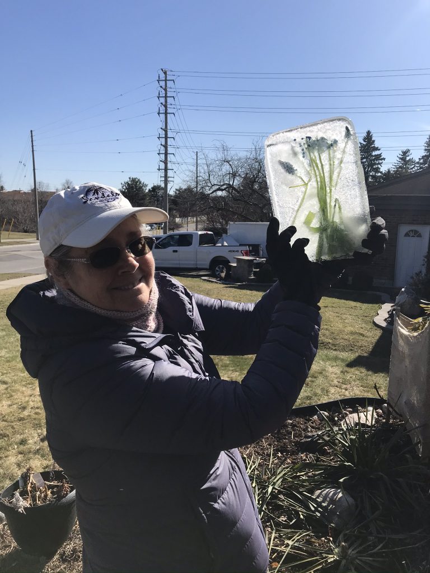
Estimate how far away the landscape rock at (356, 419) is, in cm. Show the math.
Opposite edges: (341, 421), (375, 419)
Actual span ≈ 28.8 cm
Apparent span = √((375 − 341)² + (421 − 419)²) = 34 px
Focal length ≈ 400 px
Distance = focal length × actual span / apparent span = 400 × 28.8 / 34 = 338.8 cm
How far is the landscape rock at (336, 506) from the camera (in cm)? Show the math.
Opposite edges: (315, 502), (355, 502)
Actual span ≈ 24.7 cm
Apparent span = 355 − 315 = 40 px
Distance = focal length × actual span / apparent span = 400 × 24.7 / 40 = 247.0 cm
